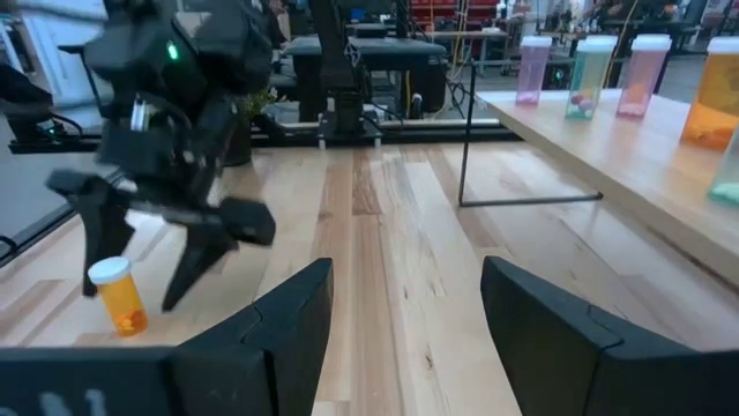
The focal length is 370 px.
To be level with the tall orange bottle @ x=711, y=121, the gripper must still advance 0.159 metres.
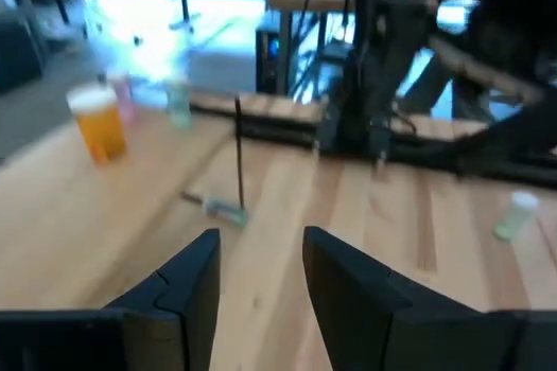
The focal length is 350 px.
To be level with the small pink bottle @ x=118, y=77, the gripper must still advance 0.335 metres.
